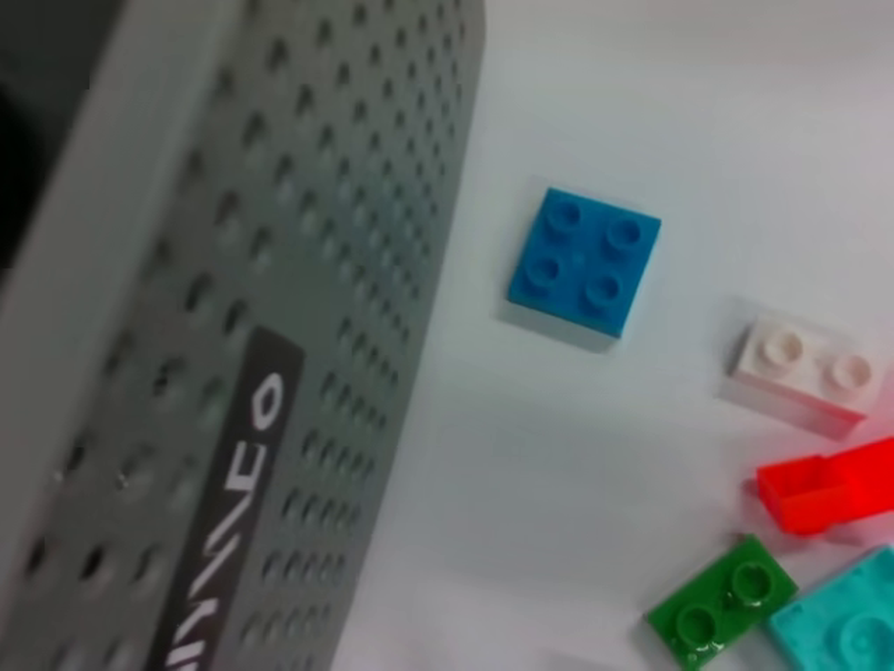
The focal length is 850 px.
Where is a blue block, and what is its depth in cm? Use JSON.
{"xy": [588, 248], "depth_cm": 21.8}
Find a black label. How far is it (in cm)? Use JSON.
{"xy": [200, 600], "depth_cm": 11.5}
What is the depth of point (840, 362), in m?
0.201
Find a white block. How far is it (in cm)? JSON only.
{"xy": [805, 364], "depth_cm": 20.3}
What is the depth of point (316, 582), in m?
0.162
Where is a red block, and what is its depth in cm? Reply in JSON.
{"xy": [817, 492], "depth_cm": 19.3}
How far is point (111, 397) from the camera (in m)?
0.084
